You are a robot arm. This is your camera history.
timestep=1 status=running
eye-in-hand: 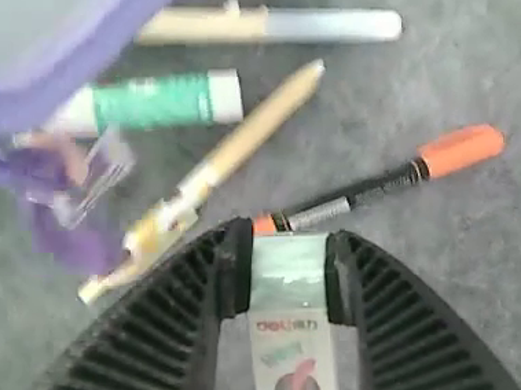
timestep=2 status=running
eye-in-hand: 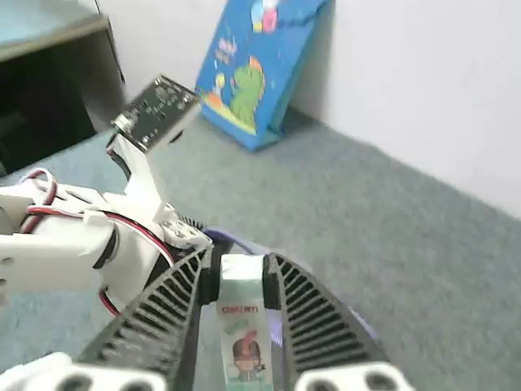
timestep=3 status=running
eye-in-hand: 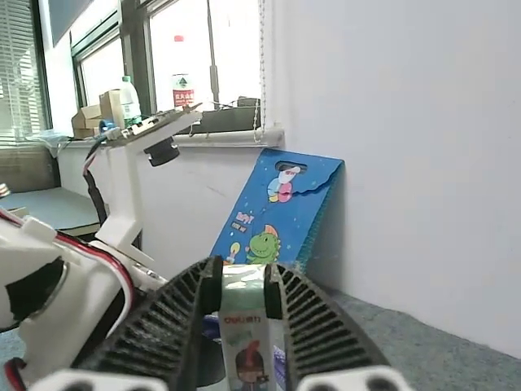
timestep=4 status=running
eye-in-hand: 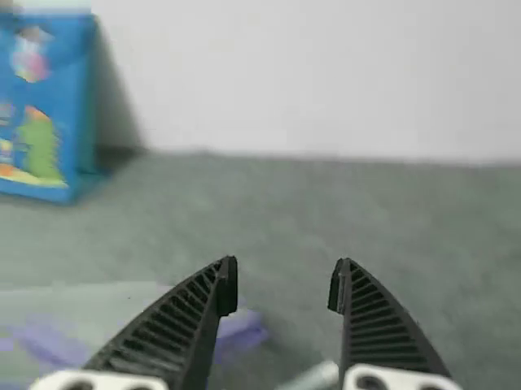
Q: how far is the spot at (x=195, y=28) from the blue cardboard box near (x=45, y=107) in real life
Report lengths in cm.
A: The segment joining the blue cardboard box near (x=45, y=107) and the spot at (x=195, y=28) has a length of 24 cm.
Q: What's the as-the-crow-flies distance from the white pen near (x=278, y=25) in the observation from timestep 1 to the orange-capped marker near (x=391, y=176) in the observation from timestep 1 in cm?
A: The white pen near (x=278, y=25) in the observation from timestep 1 and the orange-capped marker near (x=391, y=176) in the observation from timestep 1 are 9 cm apart.
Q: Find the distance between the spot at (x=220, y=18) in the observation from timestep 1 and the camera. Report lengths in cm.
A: The spot at (x=220, y=18) in the observation from timestep 1 is at a depth of 27 cm.
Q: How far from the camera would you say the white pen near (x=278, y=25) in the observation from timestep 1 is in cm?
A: The white pen near (x=278, y=25) in the observation from timestep 1 appears at a camera distance of 27 cm.
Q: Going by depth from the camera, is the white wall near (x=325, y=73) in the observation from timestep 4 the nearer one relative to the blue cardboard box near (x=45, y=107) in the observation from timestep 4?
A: Yes.
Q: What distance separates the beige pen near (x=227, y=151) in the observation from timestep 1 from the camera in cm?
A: Seen from the camera, the beige pen near (x=227, y=151) in the observation from timestep 1 lies at a depth of 27 cm.
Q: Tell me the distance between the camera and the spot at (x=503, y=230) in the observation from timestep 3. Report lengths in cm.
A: Measured from the camera, the spot at (x=503, y=230) in the observation from timestep 3 is 42 cm away.
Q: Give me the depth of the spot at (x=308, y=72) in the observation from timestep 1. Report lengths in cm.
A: The camera is separated from the spot at (x=308, y=72) in the observation from timestep 1 by 28 cm.
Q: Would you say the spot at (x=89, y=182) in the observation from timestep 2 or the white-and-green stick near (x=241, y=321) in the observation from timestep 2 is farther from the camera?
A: Comparing how far the spot at (x=89, y=182) in the observation from timestep 2 and the white-and-green stick near (x=241, y=321) in the observation from timestep 2 are from the camera, the farther is the spot at (x=89, y=182) in the observation from timestep 2.
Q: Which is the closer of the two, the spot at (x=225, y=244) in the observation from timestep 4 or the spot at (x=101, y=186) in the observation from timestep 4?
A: The nearer to the camera, of the spot at (x=225, y=244) in the observation from timestep 4 and the spot at (x=101, y=186) in the observation from timestep 4, is the spot at (x=225, y=244) in the observation from timestep 4.
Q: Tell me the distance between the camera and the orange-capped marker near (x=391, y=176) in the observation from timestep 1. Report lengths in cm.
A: The depth of the orange-capped marker near (x=391, y=176) in the observation from timestep 1 is 28 cm.
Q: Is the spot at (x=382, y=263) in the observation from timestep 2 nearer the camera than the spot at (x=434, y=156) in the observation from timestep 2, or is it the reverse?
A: Looking at the spot at (x=382, y=263) in the observation from timestep 2 and the spot at (x=434, y=156) in the observation from timestep 2, the camera sits closer to the spot at (x=382, y=263) in the observation from timestep 2.
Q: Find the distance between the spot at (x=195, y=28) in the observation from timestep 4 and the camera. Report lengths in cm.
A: The spot at (x=195, y=28) in the observation from timestep 4 is at a depth of 45 cm.
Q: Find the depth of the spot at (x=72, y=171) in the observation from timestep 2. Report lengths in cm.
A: The camera depth at the spot at (x=72, y=171) in the observation from timestep 2 is 62 cm.
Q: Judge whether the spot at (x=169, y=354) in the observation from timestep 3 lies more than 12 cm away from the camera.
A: No.
